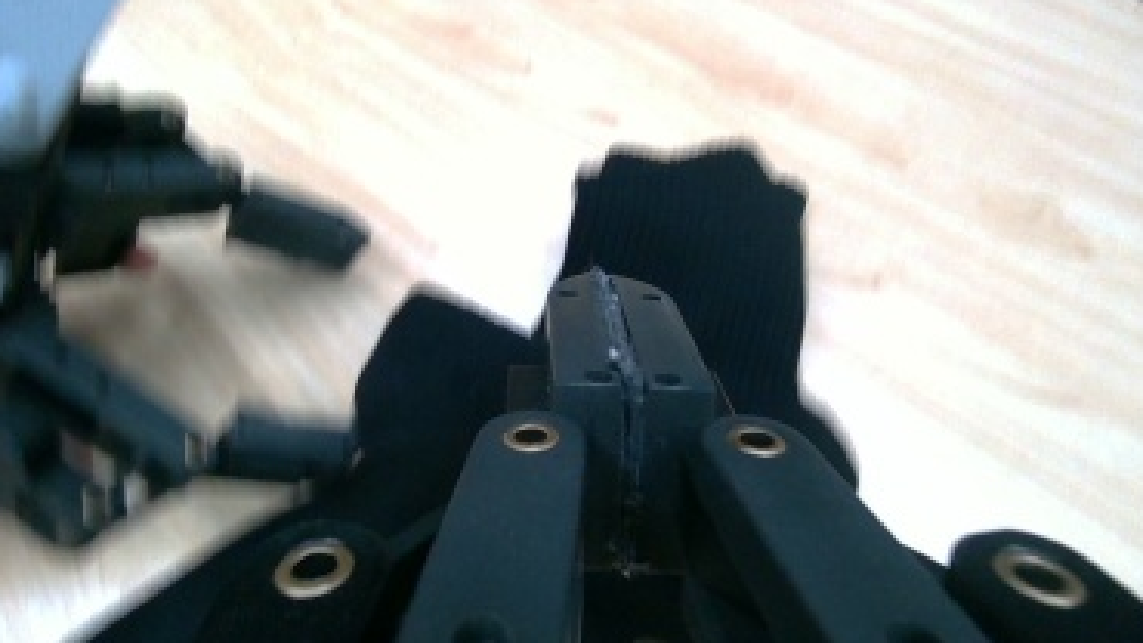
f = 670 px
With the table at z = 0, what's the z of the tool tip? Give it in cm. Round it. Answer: roughly 9 centimeters
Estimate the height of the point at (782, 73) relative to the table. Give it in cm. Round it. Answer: roughly 0 centimeters
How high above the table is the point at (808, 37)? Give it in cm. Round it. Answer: roughly 0 centimeters
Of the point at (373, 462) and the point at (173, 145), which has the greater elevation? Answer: the point at (173, 145)
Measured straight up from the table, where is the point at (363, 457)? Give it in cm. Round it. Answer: roughly 2 centimeters
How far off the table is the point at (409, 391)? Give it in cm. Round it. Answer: roughly 2 centimeters
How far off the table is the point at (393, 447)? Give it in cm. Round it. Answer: roughly 2 centimeters
